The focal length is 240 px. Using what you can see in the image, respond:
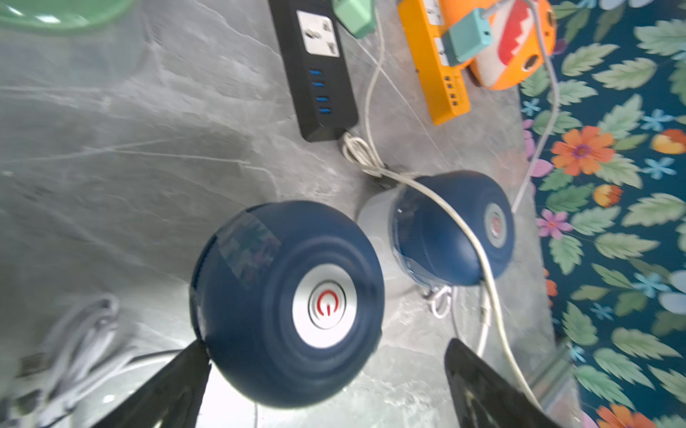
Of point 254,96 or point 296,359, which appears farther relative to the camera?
point 254,96

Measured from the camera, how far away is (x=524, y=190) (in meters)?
0.473

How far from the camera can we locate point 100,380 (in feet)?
0.454

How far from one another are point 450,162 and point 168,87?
0.338 m

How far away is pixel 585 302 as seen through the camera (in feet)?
1.609

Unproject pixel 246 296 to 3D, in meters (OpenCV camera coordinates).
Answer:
(-0.028, 0.025, 0.079)

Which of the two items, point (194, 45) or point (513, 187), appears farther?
point (513, 187)

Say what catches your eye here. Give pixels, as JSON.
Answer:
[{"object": "white cable", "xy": [463, 229]}]

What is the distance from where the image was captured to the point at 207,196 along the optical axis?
0.586ft

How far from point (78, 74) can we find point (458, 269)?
0.273m

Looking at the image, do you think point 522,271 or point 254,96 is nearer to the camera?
point 254,96

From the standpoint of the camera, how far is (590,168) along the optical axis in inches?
18.61

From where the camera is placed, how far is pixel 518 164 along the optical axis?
472mm

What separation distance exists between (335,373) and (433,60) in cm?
35.0

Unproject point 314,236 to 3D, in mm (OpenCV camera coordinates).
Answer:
(-6, 7, 89)

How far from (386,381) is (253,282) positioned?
23.2cm

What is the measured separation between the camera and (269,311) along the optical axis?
0.257 ft

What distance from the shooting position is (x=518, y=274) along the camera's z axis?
422 millimetres
